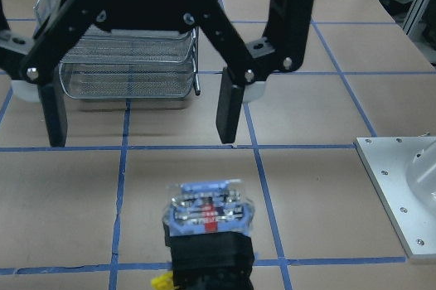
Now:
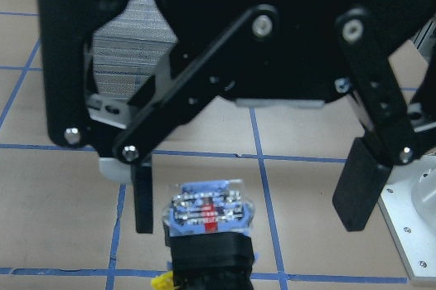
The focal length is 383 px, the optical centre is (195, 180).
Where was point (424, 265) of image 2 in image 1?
[422, 243]
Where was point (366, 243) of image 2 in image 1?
[364, 225]
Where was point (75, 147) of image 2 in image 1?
moved
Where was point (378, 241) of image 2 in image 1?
[375, 223]
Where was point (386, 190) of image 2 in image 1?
[381, 172]
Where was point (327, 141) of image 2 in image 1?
[321, 128]
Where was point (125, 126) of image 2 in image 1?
moved
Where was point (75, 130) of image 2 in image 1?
moved
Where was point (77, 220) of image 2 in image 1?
[77, 218]
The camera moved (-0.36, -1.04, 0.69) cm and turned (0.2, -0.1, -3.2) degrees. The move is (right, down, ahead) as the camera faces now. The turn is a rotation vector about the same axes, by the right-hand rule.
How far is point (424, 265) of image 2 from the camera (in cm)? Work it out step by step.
Same point in image 1: (422, 243)
Lens distortion: small
With the camera's turn undone = (422, 243) rotated by (-0.2, 0.1, 3.2) degrees = (419, 257)
Parallax in y = 257 - 265 = -8 px, too small to triangulate
Depth ≈ 56.5 cm
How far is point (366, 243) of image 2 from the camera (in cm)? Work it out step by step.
Same point in image 1: (364, 225)
Lens distortion: small
With the camera's turn undone = (364, 225) rotated by (-0.2, 0.1, 3.2) degrees = (362, 236)
Parallax in y = 236 - 243 = -7 px, too small to triangulate
Depth ≈ 59.7 cm
